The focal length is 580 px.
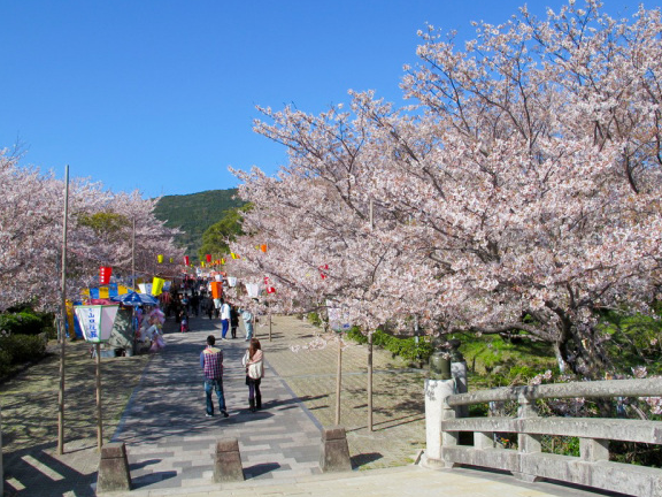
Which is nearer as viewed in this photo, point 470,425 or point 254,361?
point 470,425

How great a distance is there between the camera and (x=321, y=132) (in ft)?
43.7

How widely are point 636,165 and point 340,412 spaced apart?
714cm

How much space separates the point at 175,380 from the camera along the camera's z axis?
1545cm

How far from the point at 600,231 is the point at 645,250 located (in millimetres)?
2248

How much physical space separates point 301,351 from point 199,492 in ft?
45.0

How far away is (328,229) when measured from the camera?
1288 centimetres

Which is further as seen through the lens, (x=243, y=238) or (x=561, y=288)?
(x=243, y=238)

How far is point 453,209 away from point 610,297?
245 centimetres

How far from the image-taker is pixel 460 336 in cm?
1622

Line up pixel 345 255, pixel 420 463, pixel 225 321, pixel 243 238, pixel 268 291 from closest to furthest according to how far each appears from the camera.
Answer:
pixel 420 463 < pixel 345 255 < pixel 268 291 < pixel 225 321 < pixel 243 238

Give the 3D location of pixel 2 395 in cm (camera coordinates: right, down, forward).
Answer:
(-777, 347, 1371)

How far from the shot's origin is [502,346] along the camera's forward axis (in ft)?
50.3

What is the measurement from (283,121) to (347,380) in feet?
22.2

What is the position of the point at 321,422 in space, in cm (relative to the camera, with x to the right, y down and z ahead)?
(-18, 331, 1091)

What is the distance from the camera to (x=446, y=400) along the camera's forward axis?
7.98m

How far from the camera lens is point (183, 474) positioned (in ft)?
26.8

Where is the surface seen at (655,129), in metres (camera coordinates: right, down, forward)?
(5.16, -1.89, 9.09)

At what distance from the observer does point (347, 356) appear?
63.1ft

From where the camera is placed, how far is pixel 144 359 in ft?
62.5

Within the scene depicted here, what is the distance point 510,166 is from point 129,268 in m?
27.9

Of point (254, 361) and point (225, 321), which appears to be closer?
point (254, 361)

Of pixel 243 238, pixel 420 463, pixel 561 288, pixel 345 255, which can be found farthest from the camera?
pixel 243 238
